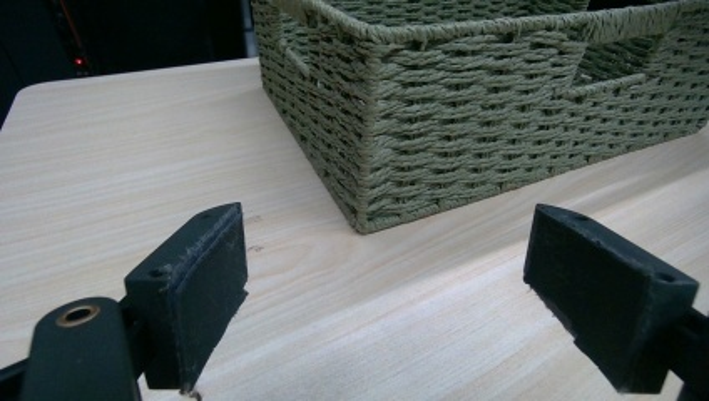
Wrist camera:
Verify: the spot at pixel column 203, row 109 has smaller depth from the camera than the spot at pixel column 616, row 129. no
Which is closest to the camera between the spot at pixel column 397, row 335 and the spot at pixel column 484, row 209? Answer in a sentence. The spot at pixel column 397, row 335 is closer.
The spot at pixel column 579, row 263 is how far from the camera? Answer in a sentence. It's roughly 8.6cm from the lens.
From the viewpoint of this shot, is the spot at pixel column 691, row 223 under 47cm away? yes
